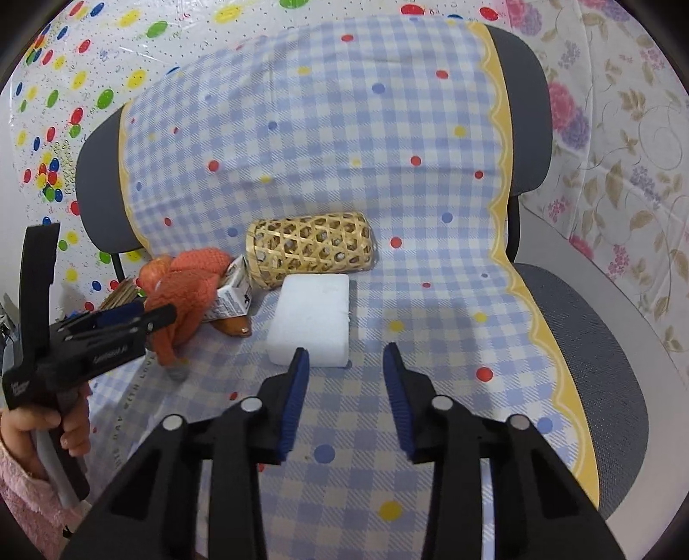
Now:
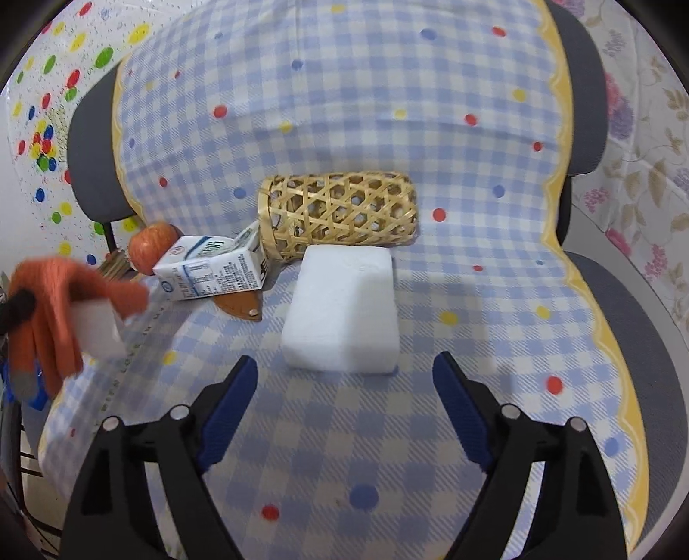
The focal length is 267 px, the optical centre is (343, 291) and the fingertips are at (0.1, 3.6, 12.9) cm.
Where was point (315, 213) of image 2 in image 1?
[290, 248]
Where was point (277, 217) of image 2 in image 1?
[261, 253]
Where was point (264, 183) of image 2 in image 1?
[250, 227]
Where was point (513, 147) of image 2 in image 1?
[456, 178]
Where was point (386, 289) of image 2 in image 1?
[342, 305]
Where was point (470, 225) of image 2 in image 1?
[423, 249]
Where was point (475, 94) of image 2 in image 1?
[420, 138]
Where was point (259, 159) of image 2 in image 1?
[246, 205]
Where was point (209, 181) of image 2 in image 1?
[207, 223]
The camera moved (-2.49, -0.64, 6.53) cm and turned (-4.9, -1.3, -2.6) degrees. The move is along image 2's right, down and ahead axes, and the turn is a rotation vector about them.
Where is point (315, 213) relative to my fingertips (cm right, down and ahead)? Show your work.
In image 1: (290, 248)
Lens distortion: small
Corrected for the turn = (290, 248) rotated by (4.9, 1.3, 2.6) degrees = (298, 222)
Disparity in x = 298 - 315 = -17 px
Pixels from centre = 298 - 343 = -45 px
Depth = (focal length × move right - pixels from centre × move ahead) / disparity = (267 × (-2.49) - (-45) × 6.53) / (-17) = (-664.83 - (-293.85)) / (-17) = -370.98 / (-17) = 21.8 cm
Right of the camera ≈ -2.4 cm
Down from the camera ≈ -6.6 cm
Offset = (right, down, depth) - fingertips = (-2.4, -6.6, 21.8) - (0.1, 3.6, 12.9) = (-2.5, -10.2, 8.9) cm
Would closing now pinch that exact spot? no
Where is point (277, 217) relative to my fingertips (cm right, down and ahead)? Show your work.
In image 1: (261, 253)
Lens distortion: too large to triangulate
Depth ≈ 20.8 cm
Right of the camera ≈ -5.4 cm
Down from the camera ≈ -6.1 cm
Offset = (right, down, depth) - fingertips = (-5.4, -6.1, 20.8) - (0.1, 3.6, 12.9) = (-5.5, -9.7, 7.9) cm
Would closing now pinch that exact spot? no
